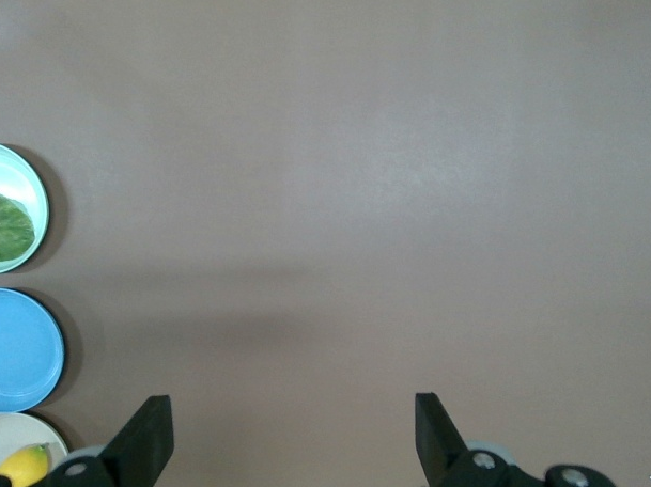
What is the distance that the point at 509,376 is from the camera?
0.621 meters

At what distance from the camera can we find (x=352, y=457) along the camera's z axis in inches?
25.18

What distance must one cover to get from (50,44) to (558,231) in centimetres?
79.3

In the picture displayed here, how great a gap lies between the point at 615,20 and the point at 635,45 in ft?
0.145

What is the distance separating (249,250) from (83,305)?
0.907 ft

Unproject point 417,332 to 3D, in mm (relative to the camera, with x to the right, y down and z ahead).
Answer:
(138, 134, 620)

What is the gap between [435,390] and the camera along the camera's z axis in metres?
0.626

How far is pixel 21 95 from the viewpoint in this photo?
2.007 ft

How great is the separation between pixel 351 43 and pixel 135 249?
44.0 cm

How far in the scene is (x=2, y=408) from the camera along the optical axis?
62.6 centimetres

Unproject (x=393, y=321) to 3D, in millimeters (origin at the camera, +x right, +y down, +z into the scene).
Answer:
(102, 118, 620)

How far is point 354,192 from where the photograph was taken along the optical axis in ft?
1.991

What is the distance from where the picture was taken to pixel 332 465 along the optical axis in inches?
25.26

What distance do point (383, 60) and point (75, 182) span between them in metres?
0.491

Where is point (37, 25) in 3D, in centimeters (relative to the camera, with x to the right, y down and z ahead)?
(-42.1, -32.1, 60.3)

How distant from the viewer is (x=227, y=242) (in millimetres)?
619

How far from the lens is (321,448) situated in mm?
640

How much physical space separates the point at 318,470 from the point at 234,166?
0.489 metres
